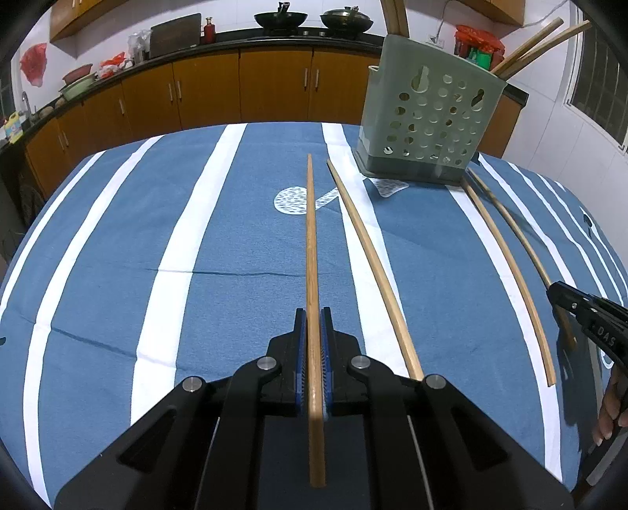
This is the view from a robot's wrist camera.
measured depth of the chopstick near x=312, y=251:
0.16 m.
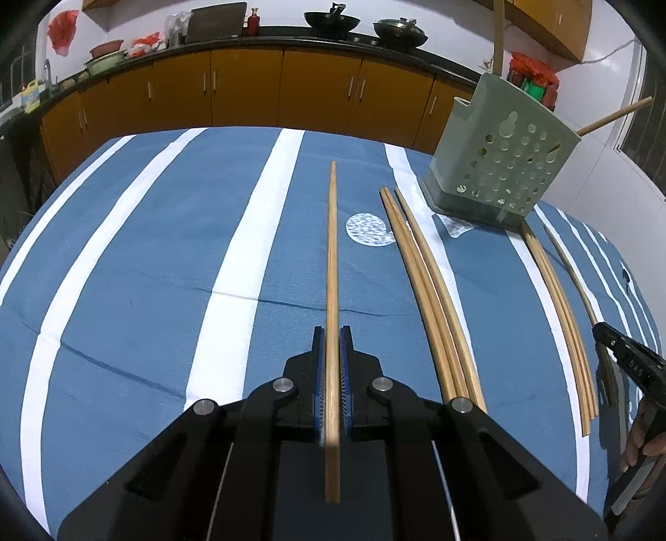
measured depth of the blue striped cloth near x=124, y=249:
0.14 m.
